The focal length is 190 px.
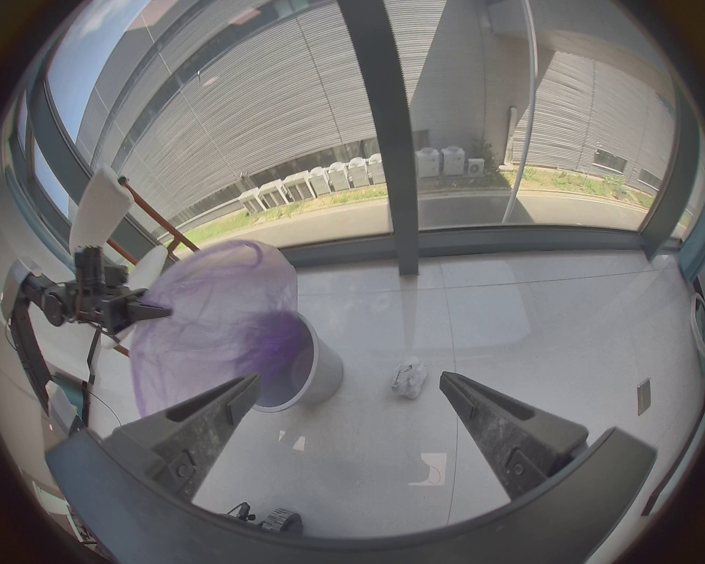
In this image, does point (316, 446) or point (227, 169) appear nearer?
point (316, 446)

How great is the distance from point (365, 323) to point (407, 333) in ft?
0.444

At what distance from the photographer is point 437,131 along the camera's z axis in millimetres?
400

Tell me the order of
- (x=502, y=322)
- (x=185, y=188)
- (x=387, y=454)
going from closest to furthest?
1. (x=387, y=454)
2. (x=502, y=322)
3. (x=185, y=188)

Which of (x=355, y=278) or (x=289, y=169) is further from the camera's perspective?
(x=355, y=278)

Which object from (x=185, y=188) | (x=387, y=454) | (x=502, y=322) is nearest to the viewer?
(x=387, y=454)

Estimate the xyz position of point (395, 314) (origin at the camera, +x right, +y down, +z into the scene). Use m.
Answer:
(0.143, 0.103, 0.599)

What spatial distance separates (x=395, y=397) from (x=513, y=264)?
611 mm

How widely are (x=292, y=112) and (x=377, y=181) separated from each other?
0.319 m

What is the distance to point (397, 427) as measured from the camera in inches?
16.63

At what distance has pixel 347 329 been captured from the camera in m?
0.618

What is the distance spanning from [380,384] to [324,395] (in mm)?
159

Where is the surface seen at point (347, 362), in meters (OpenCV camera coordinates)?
(-0.009, 0.243, 0.558)

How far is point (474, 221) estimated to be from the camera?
2.051 feet

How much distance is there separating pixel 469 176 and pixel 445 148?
12.5 centimetres

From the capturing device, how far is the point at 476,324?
505 mm

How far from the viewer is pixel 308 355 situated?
58.6cm

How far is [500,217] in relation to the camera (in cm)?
58.3

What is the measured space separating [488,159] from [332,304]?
0.702m

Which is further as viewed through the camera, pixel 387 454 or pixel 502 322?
pixel 502 322

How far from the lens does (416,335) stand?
54.5 centimetres

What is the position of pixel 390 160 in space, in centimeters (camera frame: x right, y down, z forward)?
(8.0, -24.6, 34.0)

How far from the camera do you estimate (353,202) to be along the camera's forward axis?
628 millimetres
